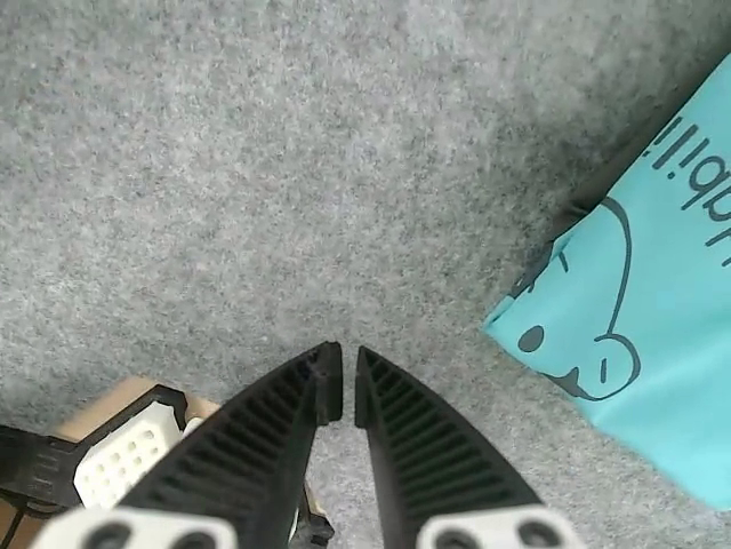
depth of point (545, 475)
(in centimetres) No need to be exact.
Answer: About 27 cm.
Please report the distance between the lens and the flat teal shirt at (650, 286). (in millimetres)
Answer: Maybe 194 mm.
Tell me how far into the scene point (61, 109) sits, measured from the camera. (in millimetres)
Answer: Somewhere near 198 mm.
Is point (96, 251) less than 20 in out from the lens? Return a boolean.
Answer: true
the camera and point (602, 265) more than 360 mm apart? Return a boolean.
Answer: false
